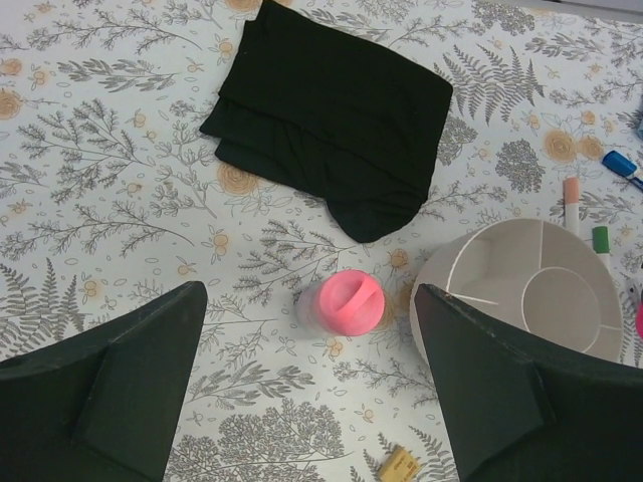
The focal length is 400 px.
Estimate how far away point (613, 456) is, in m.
0.06
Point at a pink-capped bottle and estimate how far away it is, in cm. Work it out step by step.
Pixel: (343, 305)
Edge pixels: (328, 278), (354, 336)
Size in the image = √((354 − 328)² + (336 − 278)²) = 64 px
Physical size ≈ 3.9 cm
Distance = focal length × physical size ÷ size in the image = 400 × 3.9 ÷ 64 = 24.4 cm
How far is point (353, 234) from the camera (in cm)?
37.4
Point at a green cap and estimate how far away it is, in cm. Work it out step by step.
Pixel: (599, 233)
Edge pixels: (599, 226), (601, 253)
Size in the image = √((601 − 599)² + (253 − 226)²) = 27 px
Physical size ≈ 2.9 cm
Distance = focal length × physical size ÷ size in the image = 400 × 2.9 ÷ 27 = 43.0 cm
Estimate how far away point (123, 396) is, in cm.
8.8
